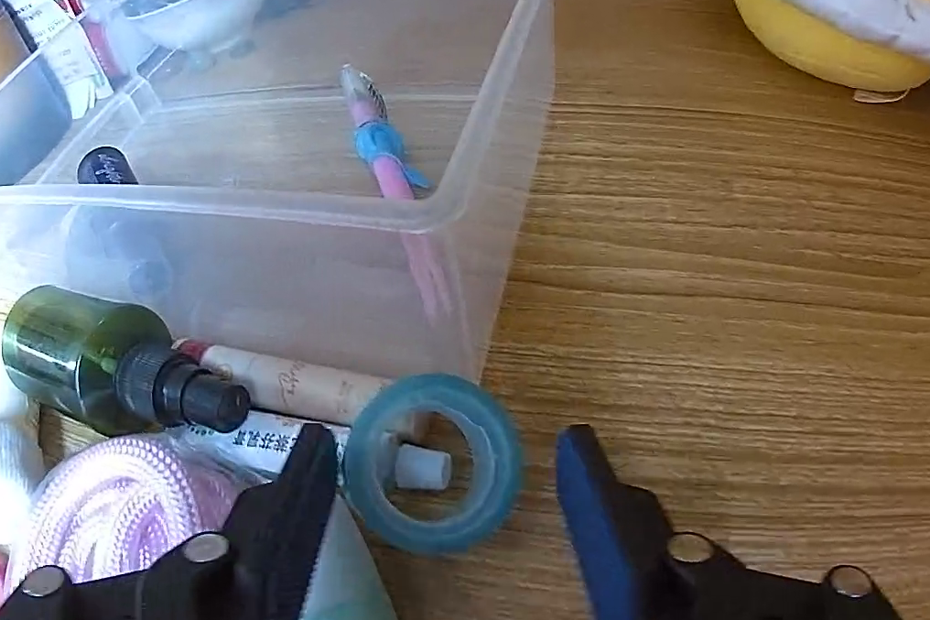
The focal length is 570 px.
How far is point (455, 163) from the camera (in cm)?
9.4
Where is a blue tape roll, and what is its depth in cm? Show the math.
Pixel: (481, 418)
Edge pixels: (432, 374), (432, 553)
Size in pixels = 553 - 374 = 179 px
Actual size ≈ 3.9 cm
Depth = focal length · actual size / size in pixels = 570 · 3.9 / 179 = 12.4 cm
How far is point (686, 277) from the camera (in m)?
0.160
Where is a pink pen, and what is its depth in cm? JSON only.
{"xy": [379, 146], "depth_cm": 20.3}
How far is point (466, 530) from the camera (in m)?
0.113
